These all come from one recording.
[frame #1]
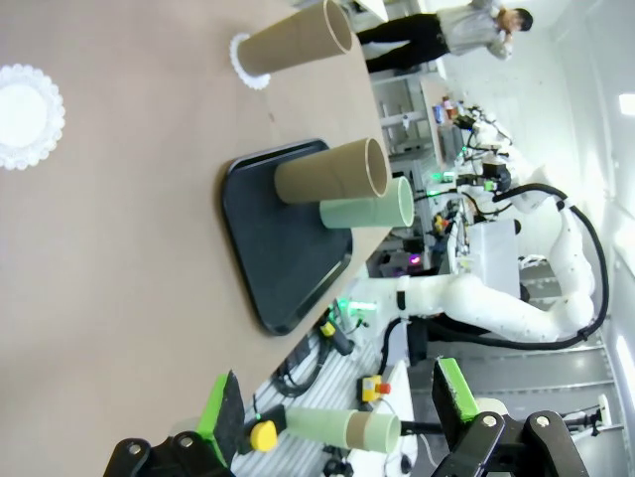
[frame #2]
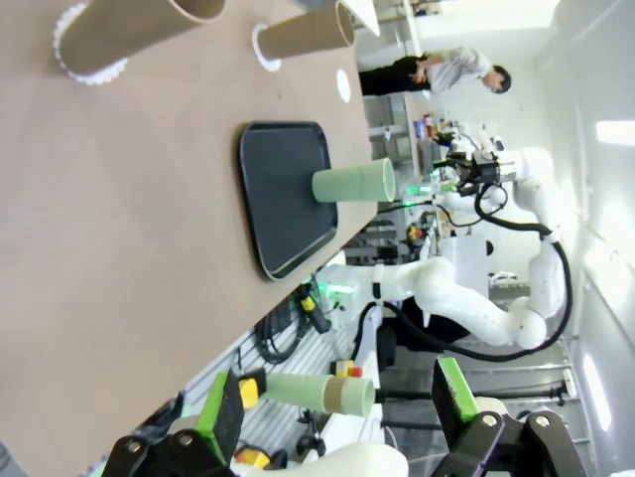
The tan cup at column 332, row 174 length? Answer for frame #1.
close to 17.2 cm
